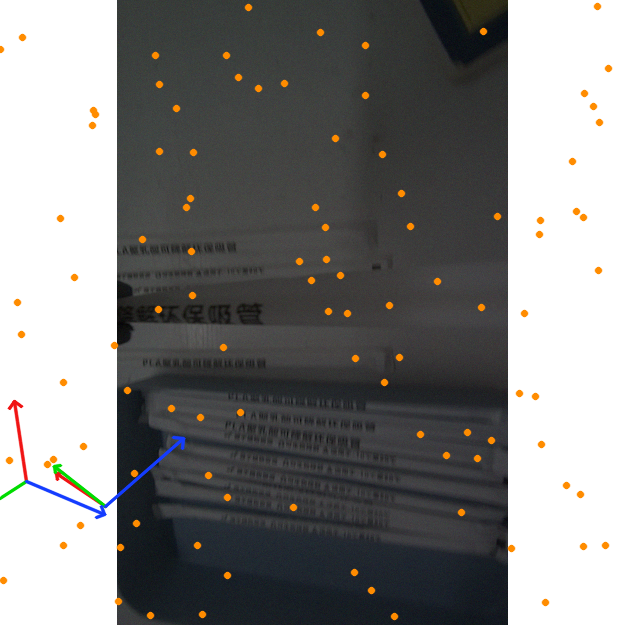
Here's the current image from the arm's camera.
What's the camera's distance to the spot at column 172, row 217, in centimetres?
Measured from the camera, the spot at column 172, row 217 is 20.3 centimeters away.

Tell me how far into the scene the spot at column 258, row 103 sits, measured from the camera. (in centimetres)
The depth of the spot at column 258, row 103 is 18.6 centimeters.

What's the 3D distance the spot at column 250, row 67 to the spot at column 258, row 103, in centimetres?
The distance separating the spot at column 250, row 67 and the spot at column 258, row 103 is roughly 2.0 centimeters.

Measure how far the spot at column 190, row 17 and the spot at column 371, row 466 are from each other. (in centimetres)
The Euclidean distance from the spot at column 190, row 17 to the spot at column 371, row 466 measures 30.4 centimeters.

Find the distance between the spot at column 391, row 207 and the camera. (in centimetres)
The distance from the camera to the spot at column 391, row 207 comes out to 18.6 centimeters.

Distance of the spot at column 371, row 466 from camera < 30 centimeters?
yes

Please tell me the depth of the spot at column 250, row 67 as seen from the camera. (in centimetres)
The scene depth at the spot at column 250, row 67 is 18.3 centimeters.

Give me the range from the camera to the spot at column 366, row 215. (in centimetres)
Relative to the camera, the spot at column 366, row 215 sits at a depth of 18.9 centimeters.

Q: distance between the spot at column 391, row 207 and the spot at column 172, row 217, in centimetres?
Taking depth into account, the spot at column 391, row 207 and the spot at column 172, row 217 are 13.4 centimeters apart.

